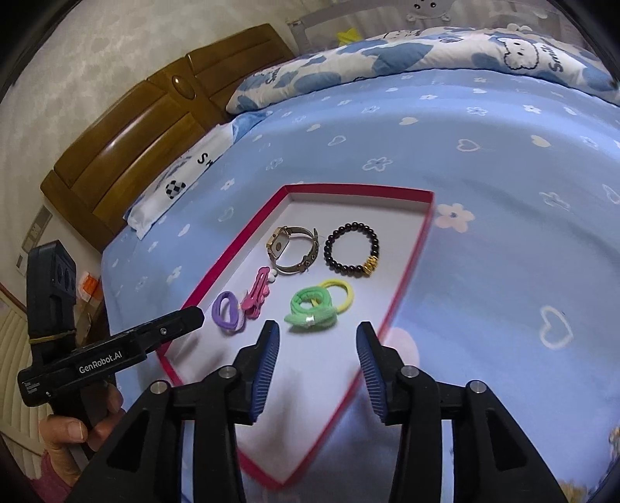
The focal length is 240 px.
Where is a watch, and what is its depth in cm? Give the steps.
Position in the image: (276, 243)
Opposite edges: (267, 249), (318, 249)
Size in pixels = 318 - 267 = 51 px
Physical size ~ 5.9 cm
Distance from the camera = focal length * physical size / size in pixels = 240 * 5.9 / 51 = 27.8 cm
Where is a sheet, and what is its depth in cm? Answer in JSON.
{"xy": [513, 294], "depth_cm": 14.0}
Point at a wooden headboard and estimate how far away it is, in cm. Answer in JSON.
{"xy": [166, 112], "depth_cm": 84.6}
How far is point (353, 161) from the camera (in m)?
0.346
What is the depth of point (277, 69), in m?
0.931
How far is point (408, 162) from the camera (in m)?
0.288
